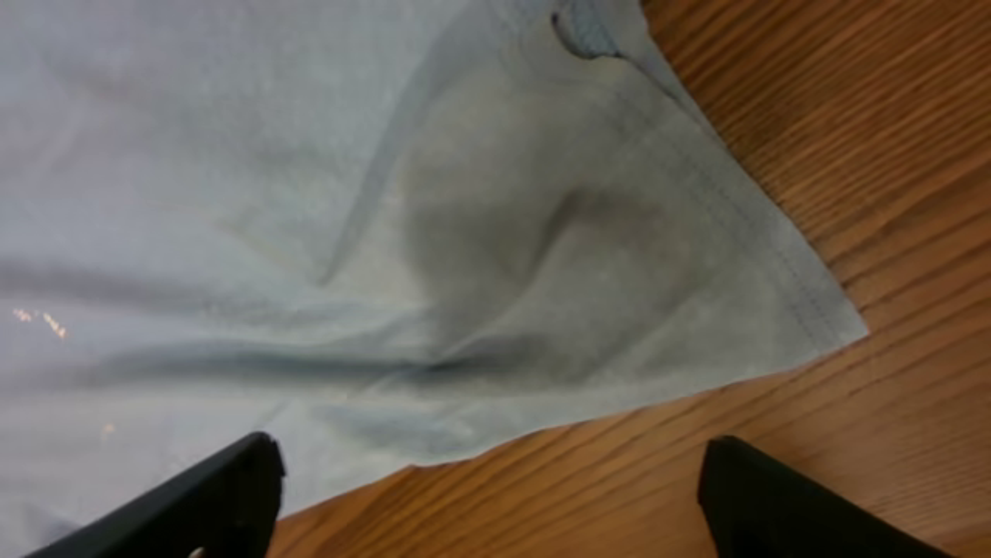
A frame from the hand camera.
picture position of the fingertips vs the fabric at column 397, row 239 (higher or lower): lower
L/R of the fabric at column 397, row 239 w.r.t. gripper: left
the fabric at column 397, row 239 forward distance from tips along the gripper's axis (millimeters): 97
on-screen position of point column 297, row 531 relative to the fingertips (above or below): below
